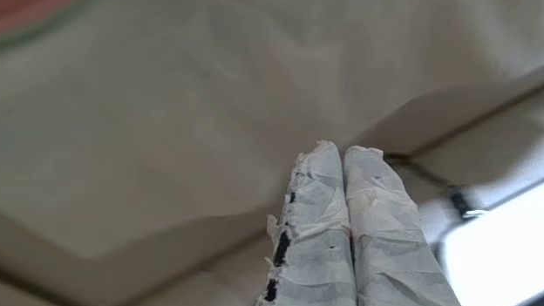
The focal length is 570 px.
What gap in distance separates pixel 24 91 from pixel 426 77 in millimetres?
341

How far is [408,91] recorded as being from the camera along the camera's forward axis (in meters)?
0.531

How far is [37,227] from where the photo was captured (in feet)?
1.501

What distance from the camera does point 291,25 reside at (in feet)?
1.412

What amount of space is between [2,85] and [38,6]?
0.183ft

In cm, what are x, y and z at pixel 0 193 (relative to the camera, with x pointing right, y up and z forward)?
(-19.4, -3.0, 41.1)

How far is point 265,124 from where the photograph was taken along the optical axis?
49.0 cm

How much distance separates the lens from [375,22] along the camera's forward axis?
460 millimetres

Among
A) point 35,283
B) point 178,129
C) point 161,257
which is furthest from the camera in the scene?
point 161,257

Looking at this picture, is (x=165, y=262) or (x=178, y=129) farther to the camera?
(x=165, y=262)

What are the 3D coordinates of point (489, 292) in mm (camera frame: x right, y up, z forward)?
(199, -127, 500)

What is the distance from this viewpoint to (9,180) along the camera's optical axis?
0.408 meters

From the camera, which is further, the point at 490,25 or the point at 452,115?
the point at 452,115

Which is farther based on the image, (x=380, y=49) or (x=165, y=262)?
(x=165, y=262)

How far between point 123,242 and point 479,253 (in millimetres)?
336

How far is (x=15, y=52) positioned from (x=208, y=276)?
476mm

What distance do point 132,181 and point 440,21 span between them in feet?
0.962

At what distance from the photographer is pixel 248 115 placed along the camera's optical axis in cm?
47.4

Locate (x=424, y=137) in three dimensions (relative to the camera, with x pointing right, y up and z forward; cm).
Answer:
(20.3, 2.0, 75.2)

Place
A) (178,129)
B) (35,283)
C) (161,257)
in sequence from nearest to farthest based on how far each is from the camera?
(178,129)
(35,283)
(161,257)

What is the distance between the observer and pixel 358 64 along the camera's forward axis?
0.480m

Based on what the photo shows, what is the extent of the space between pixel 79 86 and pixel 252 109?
0.138m

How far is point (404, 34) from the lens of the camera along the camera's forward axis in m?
0.480
